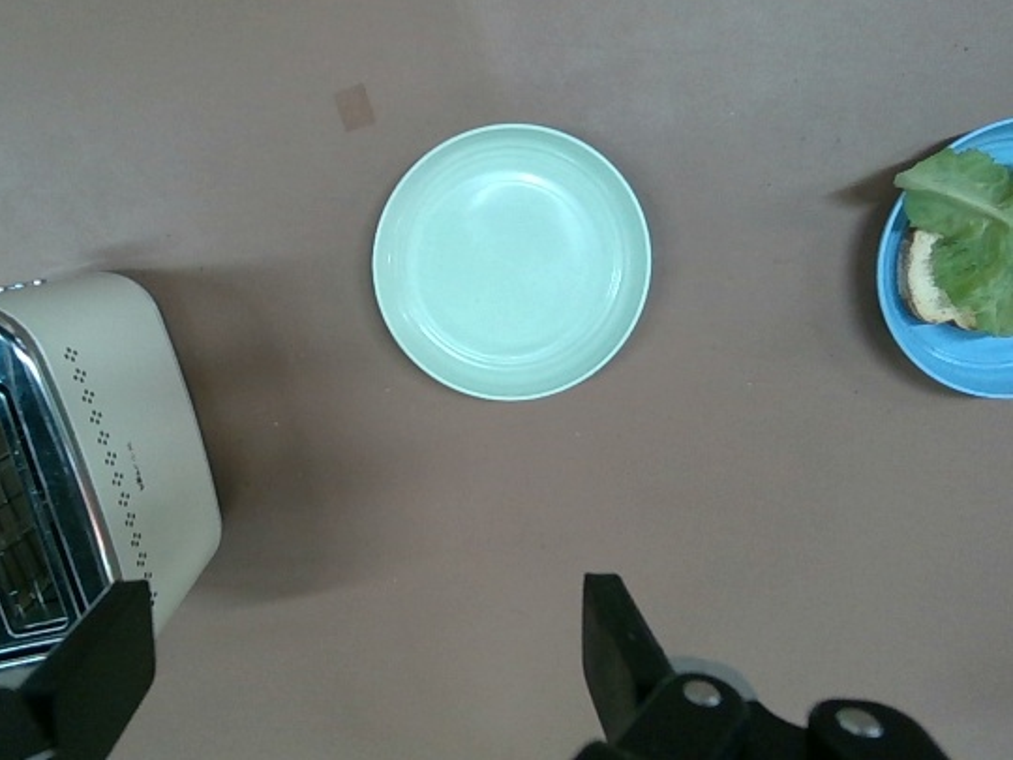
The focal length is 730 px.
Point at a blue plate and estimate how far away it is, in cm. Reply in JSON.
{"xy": [972, 364], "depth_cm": 52.8}
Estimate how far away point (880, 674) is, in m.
0.58
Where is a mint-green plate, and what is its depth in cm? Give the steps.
Pixel: (511, 261)
Opposite edges: (374, 261), (650, 261)
Size in the image = 650 − 374 = 276 px
Actual size ≈ 19.9 cm
Depth = focal length × actual size ÷ size in the image = 730 × 19.9 ÷ 276 = 52.6 cm
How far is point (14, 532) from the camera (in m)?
0.43
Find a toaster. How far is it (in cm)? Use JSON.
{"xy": [40, 393], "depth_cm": 39.2}
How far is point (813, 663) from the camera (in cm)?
58.7
